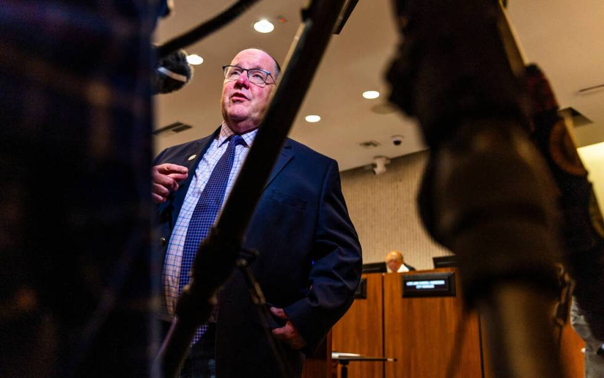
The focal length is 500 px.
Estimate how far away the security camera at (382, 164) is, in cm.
773.0
